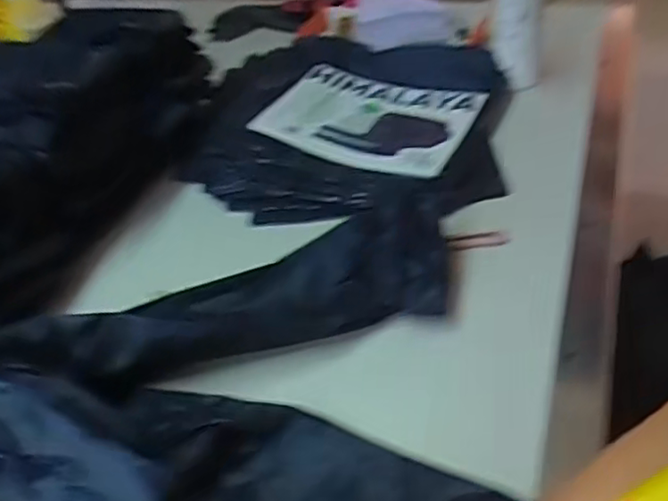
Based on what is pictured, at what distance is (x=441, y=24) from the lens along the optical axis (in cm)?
125.7

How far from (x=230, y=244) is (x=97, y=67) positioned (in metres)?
0.301

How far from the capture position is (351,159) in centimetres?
93.6

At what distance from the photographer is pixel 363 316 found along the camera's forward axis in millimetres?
700

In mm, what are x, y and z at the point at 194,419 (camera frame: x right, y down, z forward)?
(-129, 157, 617)

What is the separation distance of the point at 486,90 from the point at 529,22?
126 millimetres

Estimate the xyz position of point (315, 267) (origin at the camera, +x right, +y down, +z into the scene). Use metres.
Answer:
(-0.021, 0.019, 0.730)

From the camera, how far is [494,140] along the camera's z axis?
92.0cm

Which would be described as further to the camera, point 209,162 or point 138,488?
point 209,162

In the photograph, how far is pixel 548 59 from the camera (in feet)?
3.670

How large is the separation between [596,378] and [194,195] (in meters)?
0.563

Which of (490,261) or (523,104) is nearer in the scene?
(490,261)

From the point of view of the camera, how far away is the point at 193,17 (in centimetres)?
197.2

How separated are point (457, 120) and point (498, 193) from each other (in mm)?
158

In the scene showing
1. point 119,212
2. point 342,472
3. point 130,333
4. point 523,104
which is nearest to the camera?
point 342,472

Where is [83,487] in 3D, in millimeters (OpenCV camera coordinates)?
(-198, 187, 525)

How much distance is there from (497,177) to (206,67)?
489mm

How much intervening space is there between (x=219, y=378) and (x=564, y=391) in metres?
0.355

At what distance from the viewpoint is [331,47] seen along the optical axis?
1178 millimetres

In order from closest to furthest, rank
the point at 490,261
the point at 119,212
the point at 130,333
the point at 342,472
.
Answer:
the point at 342,472 → the point at 130,333 → the point at 490,261 → the point at 119,212

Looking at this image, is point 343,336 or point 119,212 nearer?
point 343,336

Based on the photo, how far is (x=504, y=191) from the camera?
0.882 m

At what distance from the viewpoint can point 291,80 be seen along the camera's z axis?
1096 millimetres
